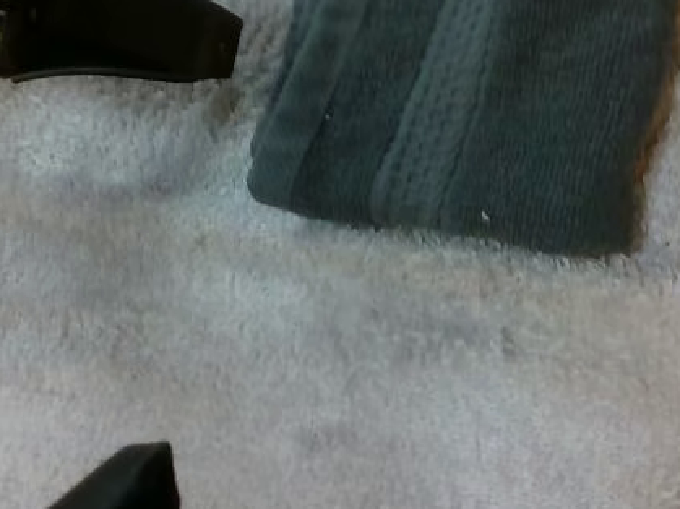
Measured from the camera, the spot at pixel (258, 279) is 340 mm away.
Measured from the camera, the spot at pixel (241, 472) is 331 mm away.
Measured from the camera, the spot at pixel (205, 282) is 355 mm away.
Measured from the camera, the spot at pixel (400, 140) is 303 mm away.
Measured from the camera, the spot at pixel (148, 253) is 374 mm away.
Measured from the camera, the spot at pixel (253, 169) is 329 mm away.
